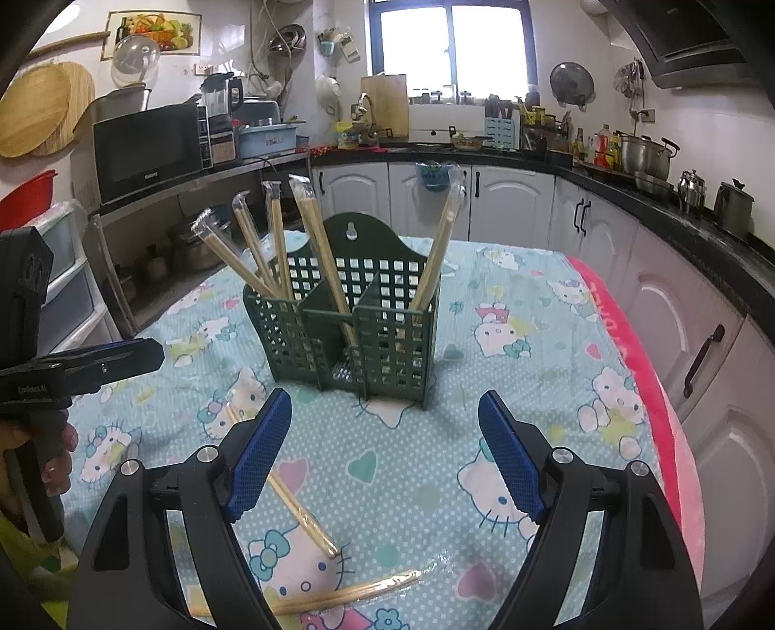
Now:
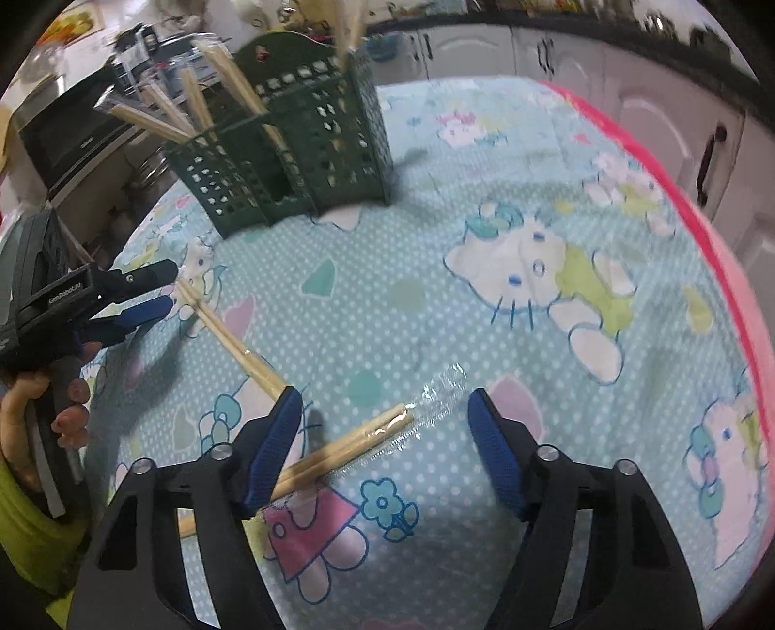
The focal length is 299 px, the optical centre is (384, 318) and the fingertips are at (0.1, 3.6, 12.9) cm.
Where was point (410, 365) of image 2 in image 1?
[420, 546]
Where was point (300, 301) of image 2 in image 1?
[347, 480]
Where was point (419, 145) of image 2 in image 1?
[458, 342]
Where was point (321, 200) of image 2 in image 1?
[372, 390]
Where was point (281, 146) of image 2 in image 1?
[353, 343]
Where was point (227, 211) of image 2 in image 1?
[287, 363]
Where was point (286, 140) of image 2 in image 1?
[359, 340]
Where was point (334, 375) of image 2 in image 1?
[369, 543]
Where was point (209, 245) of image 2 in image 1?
[262, 383]
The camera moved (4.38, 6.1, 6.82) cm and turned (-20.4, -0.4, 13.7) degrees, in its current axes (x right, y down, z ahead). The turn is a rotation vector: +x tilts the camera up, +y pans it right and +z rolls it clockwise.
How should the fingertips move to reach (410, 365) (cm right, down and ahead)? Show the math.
Match in image 1: (420, 546)
Lens distortion: too large to triangulate
Estimated depth ≈ 13.6 cm
Right of the camera = (x − centre x) × depth ÷ focal length = (410 − 384) × 13.6 ÷ 299 = 1.2 cm
Down from the camera = (y − centre y) × depth ÷ focal length = (365 − 318) × 13.6 ÷ 299 = 2.1 cm
Offset = (right, down, depth) − fingertips = (1.2, 2.1, 13.6) − (0.1, 3.6, 12.9) = (1.1, -1.5, 0.7) cm
Would the fingertips close on that exact spot? maybe
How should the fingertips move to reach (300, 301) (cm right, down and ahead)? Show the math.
Match in image 1: (347, 480)
Lens distortion: large, but it has little effect on this depth
With the camera's turn undone = (347, 480) rotated by (20.4, 0.4, -13.7) degrees = (376, 364)
Disparity in x = 376 − 300 = 76 px
Pixels from centre = 376 − 384 = -8 px
Depth = (focal length × move right − pixels from centre × move ahead) ÷ disparity = (299 × 4.38 − (-8) × 6.82) ÷ 76 = (1309.62 − (-54.56)) ÷ 76 = 1364.18 ÷ 76 = 17.9 cm
Right of the camera ≈ -5.2 cm
Down from the camera ≈ -1.1 cm
Offset = (right, down, depth) − fingertips = (-5.2, -1.1, 17.9) − (0.1, 3.6, 12.9) = (-5.3, -4.7, 5.0) cm
Would the fingertips close on that exact spot? no
